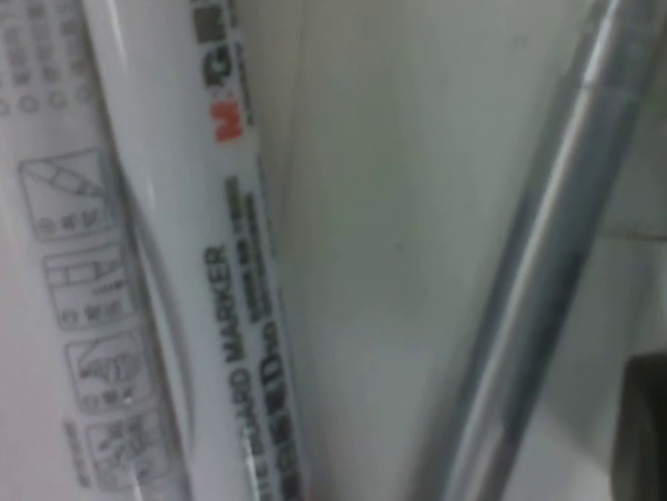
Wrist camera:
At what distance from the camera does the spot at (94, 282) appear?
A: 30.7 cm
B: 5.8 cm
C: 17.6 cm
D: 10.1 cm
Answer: D
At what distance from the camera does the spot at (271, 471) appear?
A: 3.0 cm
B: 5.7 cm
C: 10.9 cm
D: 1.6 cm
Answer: C
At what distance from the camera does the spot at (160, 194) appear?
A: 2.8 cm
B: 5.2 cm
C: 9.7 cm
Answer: C
